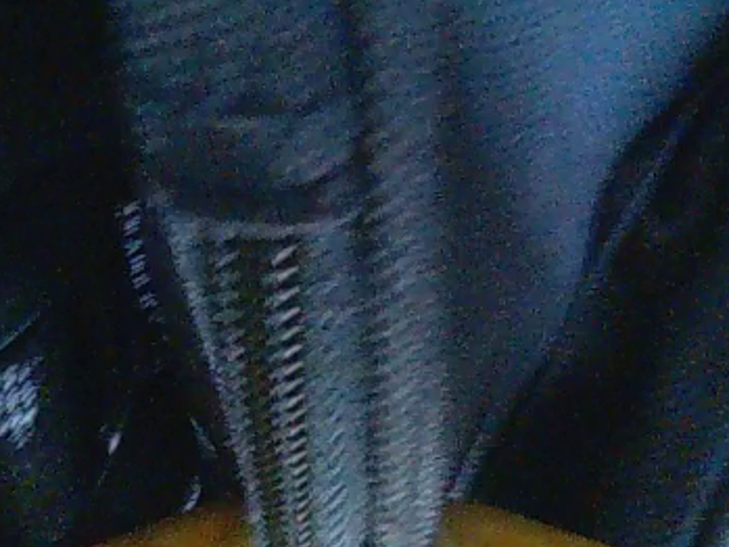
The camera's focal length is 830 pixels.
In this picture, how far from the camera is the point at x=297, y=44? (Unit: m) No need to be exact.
0.06 m
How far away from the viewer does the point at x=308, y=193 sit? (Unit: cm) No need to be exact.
6 cm
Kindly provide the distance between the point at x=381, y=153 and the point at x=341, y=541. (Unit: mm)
39 mm
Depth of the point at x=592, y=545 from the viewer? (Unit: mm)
79 mm
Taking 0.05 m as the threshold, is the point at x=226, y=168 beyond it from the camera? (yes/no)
yes
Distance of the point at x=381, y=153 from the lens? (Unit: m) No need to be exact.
0.07 m
